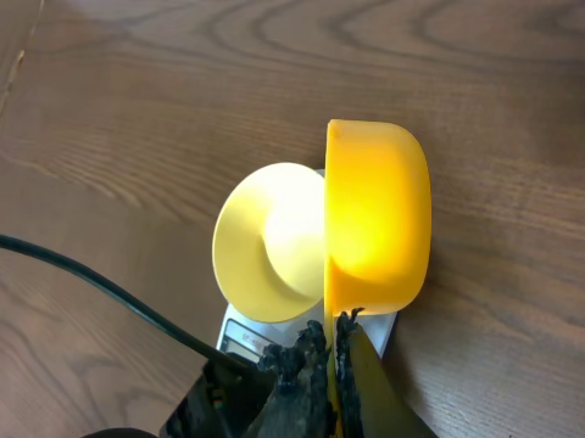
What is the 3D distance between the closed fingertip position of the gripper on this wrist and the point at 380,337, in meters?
0.220

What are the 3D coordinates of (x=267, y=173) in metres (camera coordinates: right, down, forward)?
(-0.019, -0.036, 0.313)

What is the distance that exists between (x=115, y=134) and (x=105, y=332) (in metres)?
0.276

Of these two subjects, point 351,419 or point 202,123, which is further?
point 202,123

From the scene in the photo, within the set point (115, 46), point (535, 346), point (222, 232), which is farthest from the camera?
point (115, 46)

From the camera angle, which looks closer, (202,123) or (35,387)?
(202,123)

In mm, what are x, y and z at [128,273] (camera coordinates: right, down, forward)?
(-202, 67, 505)

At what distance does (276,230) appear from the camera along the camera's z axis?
0.345 m

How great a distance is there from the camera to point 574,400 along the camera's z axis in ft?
0.793

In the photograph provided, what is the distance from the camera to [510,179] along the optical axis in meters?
0.289

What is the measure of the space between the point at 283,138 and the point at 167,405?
30.8 cm

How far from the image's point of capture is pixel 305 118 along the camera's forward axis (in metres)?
0.406

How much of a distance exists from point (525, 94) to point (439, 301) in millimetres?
175

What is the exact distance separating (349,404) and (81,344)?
1.819ft

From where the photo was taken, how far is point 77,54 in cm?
70.4

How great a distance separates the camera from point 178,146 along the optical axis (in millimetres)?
505

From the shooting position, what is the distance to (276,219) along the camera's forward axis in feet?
1.127

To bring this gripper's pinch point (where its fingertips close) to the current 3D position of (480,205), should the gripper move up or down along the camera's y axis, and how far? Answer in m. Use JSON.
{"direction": "up", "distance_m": 0.045}

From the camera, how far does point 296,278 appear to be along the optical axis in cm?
32.4

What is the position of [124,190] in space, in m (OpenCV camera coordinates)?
(-0.222, -0.038, 0.544)

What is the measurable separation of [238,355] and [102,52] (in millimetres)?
568

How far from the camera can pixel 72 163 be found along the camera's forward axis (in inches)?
24.88

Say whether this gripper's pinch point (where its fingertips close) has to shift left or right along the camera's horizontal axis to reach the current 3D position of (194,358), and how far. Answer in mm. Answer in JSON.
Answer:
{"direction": "left", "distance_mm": 108}

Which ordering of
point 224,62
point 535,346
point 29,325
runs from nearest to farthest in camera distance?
1. point 535,346
2. point 224,62
3. point 29,325

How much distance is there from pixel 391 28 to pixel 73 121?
531 millimetres

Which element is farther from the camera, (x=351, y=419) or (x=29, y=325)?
(x=29, y=325)

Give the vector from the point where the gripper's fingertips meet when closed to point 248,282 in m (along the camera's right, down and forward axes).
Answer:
(-0.042, 0.018, 0.231)
